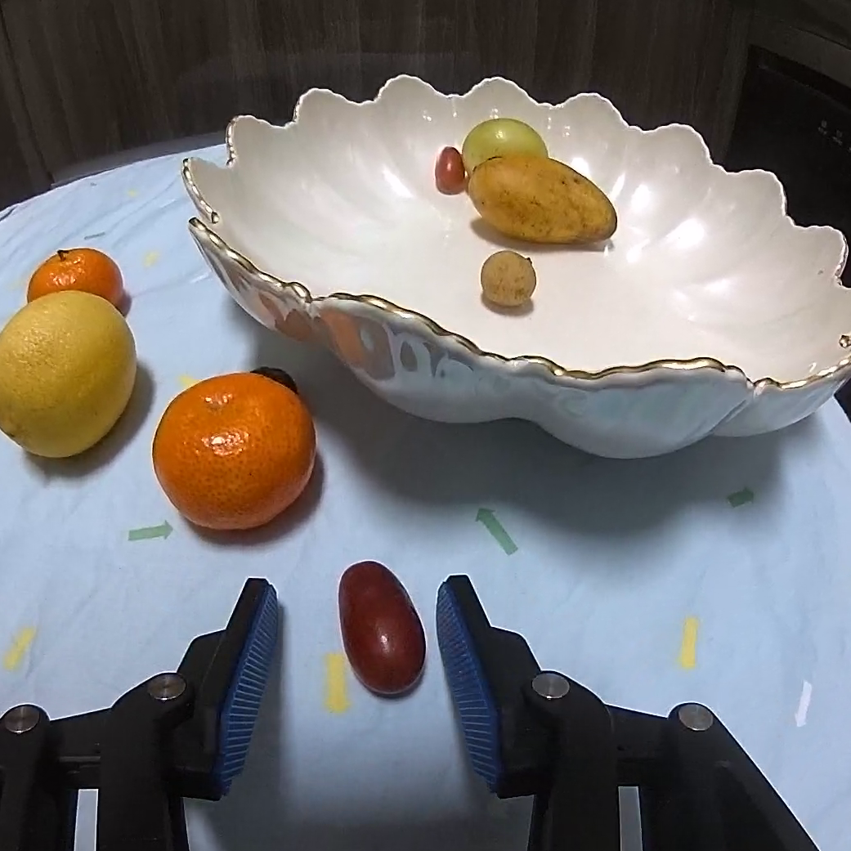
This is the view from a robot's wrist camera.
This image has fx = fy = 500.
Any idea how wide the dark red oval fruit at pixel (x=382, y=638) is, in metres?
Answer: 0.019m
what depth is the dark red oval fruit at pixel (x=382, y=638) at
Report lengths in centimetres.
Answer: 10.8cm
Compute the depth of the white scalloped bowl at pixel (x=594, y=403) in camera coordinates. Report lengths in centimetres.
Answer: 9.4cm
